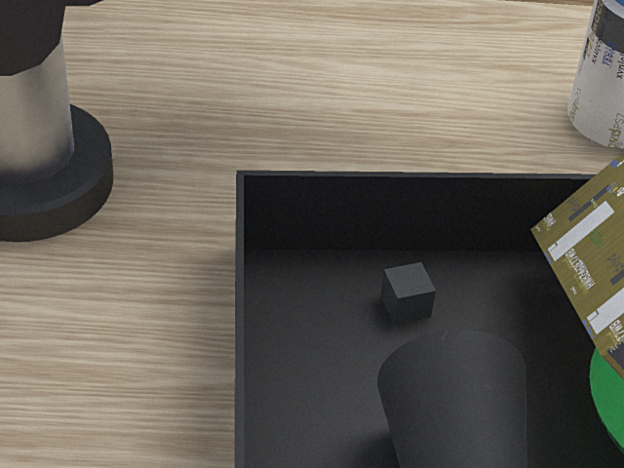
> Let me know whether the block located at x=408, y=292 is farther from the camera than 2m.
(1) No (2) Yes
1
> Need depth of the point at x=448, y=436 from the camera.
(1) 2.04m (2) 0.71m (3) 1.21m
2
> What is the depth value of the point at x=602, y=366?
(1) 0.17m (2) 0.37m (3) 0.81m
3
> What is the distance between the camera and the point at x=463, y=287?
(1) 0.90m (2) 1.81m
1
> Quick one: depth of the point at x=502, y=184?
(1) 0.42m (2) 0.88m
2
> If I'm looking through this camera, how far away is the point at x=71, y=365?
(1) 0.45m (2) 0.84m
2
